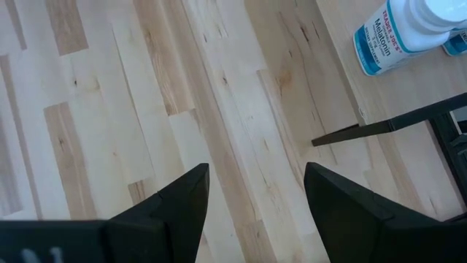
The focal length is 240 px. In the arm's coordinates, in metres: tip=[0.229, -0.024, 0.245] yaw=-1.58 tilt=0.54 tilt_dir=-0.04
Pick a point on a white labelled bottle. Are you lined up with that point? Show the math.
White labelled bottle: pixel (398, 36)
Going straight down, the gripper lands at: (238, 176)
Error right in the picture ≈ 0.119 m
Error up in the picture ≈ 0.106 m
Picture right, in the arm's axes = (cos(yaw), sin(yaw)) = (cos(-1.58), sin(-1.58)) = (-0.009, -1.000)
Picture up, in the arm's axes = (-sin(yaw), cos(yaw)) = (1.000, -0.009)
Move = error right × picture right + error up × picture up = 0.119 × (-0.009, -1.000) + 0.106 × (1.000, -0.009) = (0.105, -0.120) m
New position = tip + move = (0.229, -0.024) + (0.105, -0.120) = (0.334, -0.144) m
Length of the move = √(0.105² + (-0.120)²) = 0.159 m
Lined up (within 0.02 m)? 0.159 ≥ 0.02, so no
